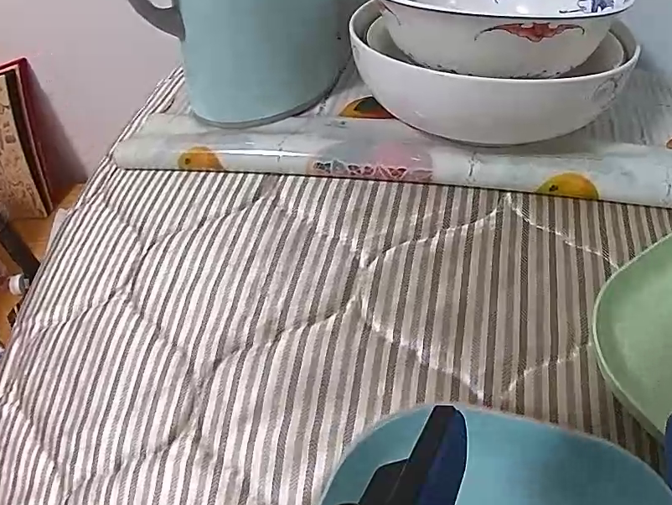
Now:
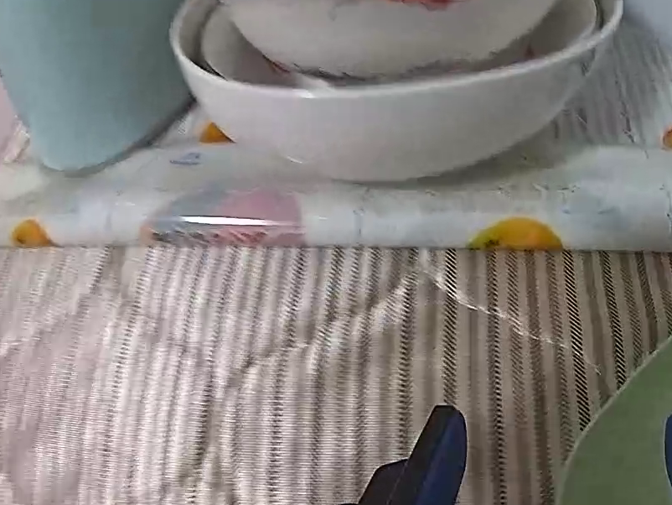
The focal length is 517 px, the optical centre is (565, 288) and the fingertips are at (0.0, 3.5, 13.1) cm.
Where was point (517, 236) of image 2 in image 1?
[569, 187]
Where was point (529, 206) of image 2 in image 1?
[578, 167]
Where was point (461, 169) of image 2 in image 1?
[535, 142]
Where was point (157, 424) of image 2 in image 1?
[312, 279]
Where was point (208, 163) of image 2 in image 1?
[353, 127]
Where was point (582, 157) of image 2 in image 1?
[611, 147]
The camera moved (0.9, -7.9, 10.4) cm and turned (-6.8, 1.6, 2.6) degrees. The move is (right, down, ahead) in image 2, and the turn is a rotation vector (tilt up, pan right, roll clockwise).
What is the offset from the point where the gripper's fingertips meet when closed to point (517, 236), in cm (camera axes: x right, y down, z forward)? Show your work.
In image 1: (569, 187)
Lens distortion: small
With the camera's turn undone = (569, 187) rotated by (6.8, -1.6, -2.6) degrees = (548, 122)
Shift in y = 122 - 236 = -114 px
Pixels from centre = 122 - 288 = -166 px
Depth = (focal length * move down - pixels from centre * move ahead) / shift = (517 * (-7.9) - (-166) * 10.4) / (-114) = (-4084.3 - (-1726.4)) / (-114) = -2357.9 / (-114) = 20.7 cm
Right of the camera = (x - centre x) * depth / focal length = (517 - 565) * 20.7 / 517 = -1.9 cm
Down from the camera = (y - centre y) * depth / focal length = (236 - 288) * 20.7 / 517 = -2.1 cm
Offset = (right, down, depth) - fingertips = (-1.9, -2.1, 20.7) - (0.0, 3.5, 13.1) = (-1.9, -5.6, 7.6) cm
Between the fingers? no
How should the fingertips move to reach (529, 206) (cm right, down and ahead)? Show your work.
In image 1: (578, 167)
Lens distortion: small
With the camera's turn undone = (578, 167) rotated by (6.8, -1.6, -2.6) degrees = (557, 100)
Shift in y = 100 - 206 = -106 px
Pixels from centre = 100 - 288 = -188 px
Depth = (focal length * move down - pixels from centre * move ahead) / shift = (517 * (-7.9) - (-188) * 10.4) / (-106) = (-4084.3 - (-1955.2)) / (-106) = -2129.1 / (-106) = 20.1 cm
Right of the camera = (x - centre x) * depth / focal length = (529 - 565) * 20.1 / 517 = -1.4 cm
Down from the camera = (y - centre y) * depth / focal length = (206 - 288) * 20.1 / 517 = -3.2 cm
Offset = (right, down, depth) - fingertips = (-1.4, -3.2, 20.1) - (0.0, 3.5, 13.1) = (-1.4, -6.7, 7.0) cm
Between the fingers? no
